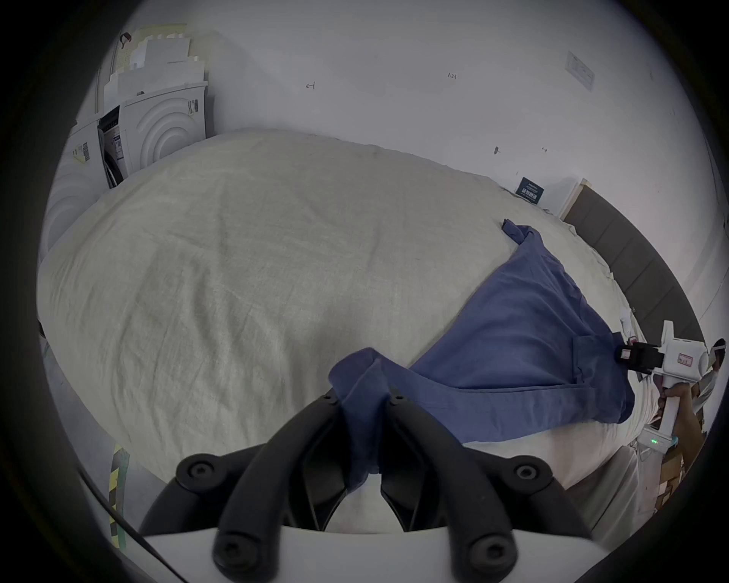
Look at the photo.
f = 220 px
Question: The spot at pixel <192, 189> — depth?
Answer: 0.339 meters

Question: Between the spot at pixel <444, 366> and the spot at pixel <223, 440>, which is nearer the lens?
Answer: the spot at pixel <223, 440>

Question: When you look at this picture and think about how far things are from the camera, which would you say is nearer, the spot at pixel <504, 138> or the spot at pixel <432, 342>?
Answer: the spot at pixel <432, 342>

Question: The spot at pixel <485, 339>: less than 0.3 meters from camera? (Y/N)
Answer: Y

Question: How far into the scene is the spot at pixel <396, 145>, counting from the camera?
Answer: 0.907 meters

